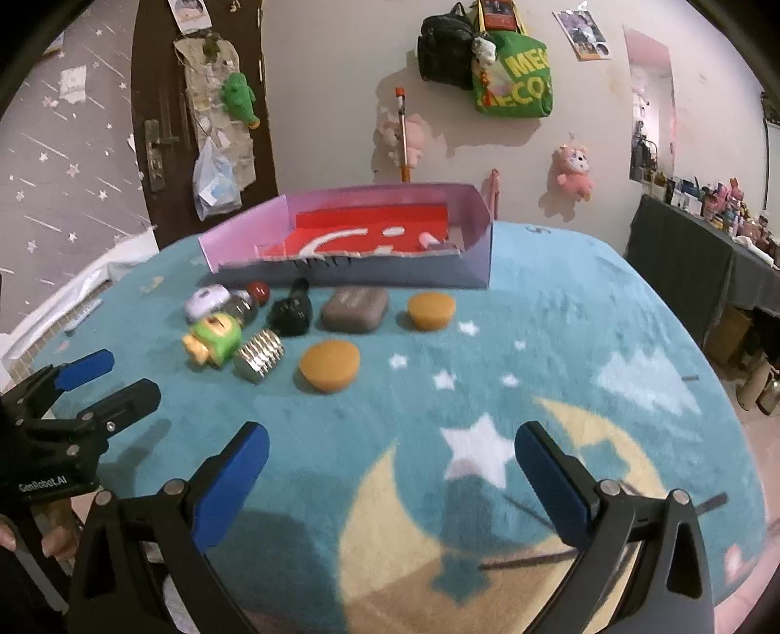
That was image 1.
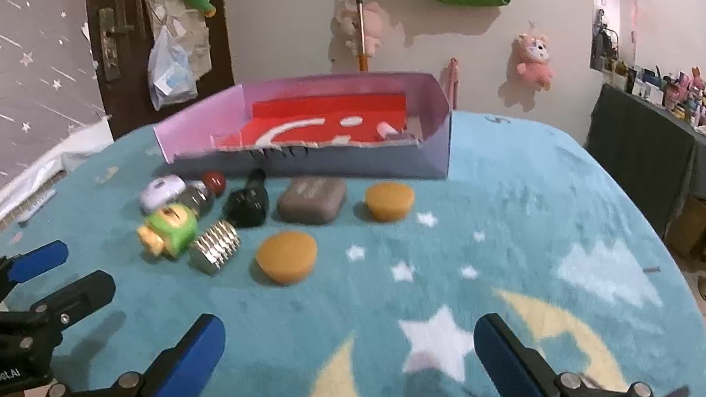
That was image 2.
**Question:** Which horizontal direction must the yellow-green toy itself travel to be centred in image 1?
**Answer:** right

